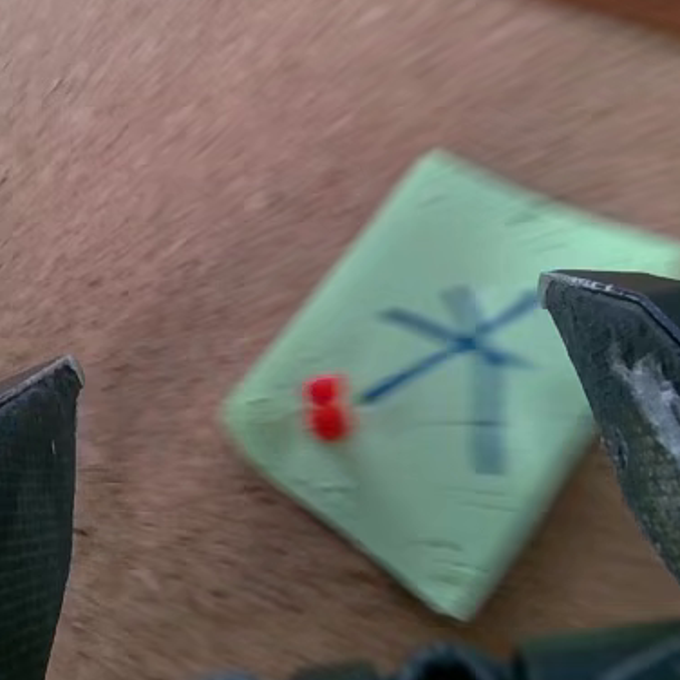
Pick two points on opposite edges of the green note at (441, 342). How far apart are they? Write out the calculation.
Real size ≈ 5.6 cm
Edge pixels: (334, 267), (587, 445)
Size in the image = √((587 - 334)² + (445 - 267)²) = 309 px
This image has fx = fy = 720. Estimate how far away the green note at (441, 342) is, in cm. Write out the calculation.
Distance = focal length × real size / size in the image = 720 × 5.6 / 309 = 13.0 cm
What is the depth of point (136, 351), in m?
0.144
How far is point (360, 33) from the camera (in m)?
0.176
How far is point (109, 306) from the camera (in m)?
0.150
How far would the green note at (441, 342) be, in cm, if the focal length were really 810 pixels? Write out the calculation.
Distance = focal length × real size / size in the image = 810 × 5.6 / 309 = 14.7 cm
